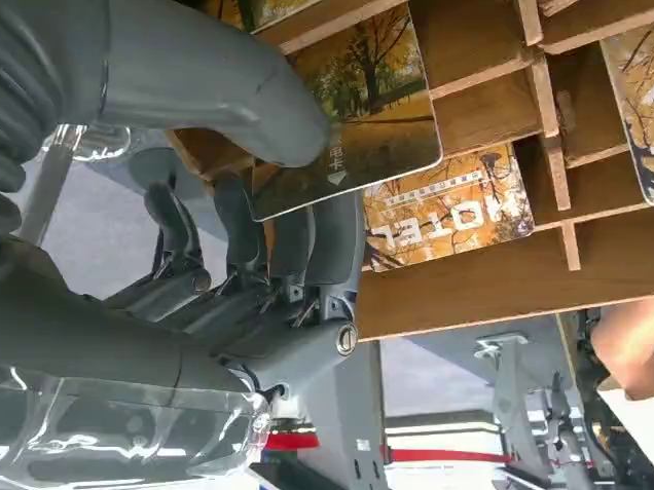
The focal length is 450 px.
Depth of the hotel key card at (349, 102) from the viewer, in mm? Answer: 120 millimetres
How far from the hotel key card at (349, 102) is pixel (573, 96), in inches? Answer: 2.6 inches
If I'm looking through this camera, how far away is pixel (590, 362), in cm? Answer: 177.0 centimetres
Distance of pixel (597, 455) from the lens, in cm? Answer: 162.6 centimetres
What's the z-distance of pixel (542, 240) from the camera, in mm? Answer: 159 millimetres
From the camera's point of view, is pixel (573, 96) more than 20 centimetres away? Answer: no
